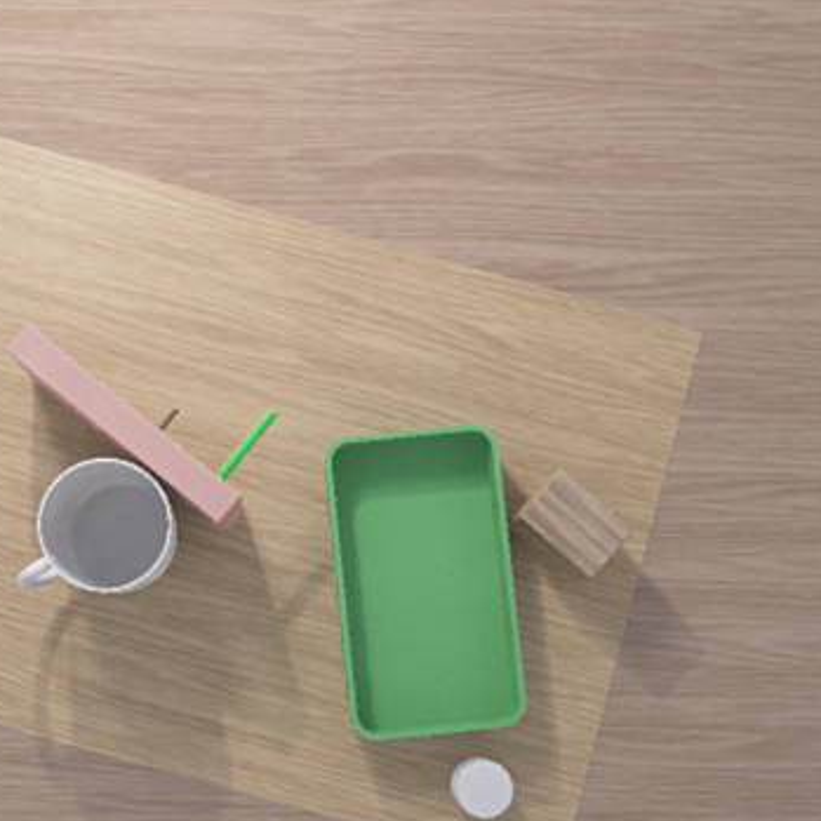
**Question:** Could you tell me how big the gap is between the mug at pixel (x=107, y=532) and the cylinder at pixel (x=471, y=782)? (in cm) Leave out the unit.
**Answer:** 26.3

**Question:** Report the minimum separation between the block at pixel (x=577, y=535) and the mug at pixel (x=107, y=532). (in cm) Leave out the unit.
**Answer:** 24.9

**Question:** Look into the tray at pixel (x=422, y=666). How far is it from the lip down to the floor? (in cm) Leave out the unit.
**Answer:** 3.6

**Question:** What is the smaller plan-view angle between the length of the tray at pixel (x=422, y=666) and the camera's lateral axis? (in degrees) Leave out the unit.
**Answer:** 84

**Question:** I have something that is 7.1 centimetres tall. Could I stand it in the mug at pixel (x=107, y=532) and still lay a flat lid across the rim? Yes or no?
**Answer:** yes

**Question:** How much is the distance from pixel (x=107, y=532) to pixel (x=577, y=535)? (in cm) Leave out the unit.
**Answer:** 35.2

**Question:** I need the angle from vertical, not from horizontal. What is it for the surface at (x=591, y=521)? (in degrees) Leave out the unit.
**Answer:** 90

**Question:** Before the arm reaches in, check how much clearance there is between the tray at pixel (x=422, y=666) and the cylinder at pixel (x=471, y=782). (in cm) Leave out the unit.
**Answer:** 2.3

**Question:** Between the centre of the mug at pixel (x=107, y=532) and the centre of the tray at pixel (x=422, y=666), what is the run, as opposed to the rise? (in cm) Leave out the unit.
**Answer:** 22.9

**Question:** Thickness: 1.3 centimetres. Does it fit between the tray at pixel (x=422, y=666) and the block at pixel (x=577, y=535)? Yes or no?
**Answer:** no

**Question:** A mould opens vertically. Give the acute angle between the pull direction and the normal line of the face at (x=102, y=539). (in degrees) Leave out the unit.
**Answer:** 0

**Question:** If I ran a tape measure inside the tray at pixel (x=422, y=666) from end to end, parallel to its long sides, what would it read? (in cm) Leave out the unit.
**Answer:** 21.6

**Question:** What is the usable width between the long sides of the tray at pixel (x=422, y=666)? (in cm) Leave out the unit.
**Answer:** 12.0

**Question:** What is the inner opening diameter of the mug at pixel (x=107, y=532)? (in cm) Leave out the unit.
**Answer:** 8.8

